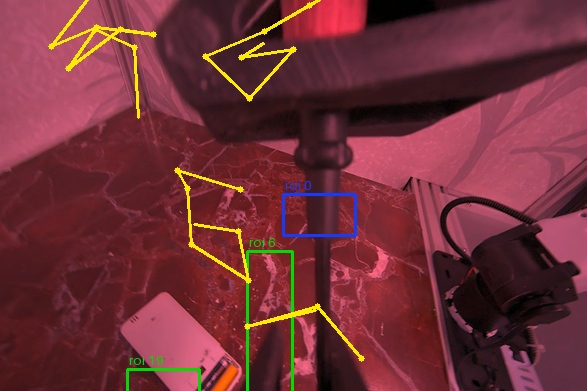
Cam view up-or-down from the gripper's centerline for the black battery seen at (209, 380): down
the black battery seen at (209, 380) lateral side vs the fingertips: left
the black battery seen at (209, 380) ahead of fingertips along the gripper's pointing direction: 2.9in
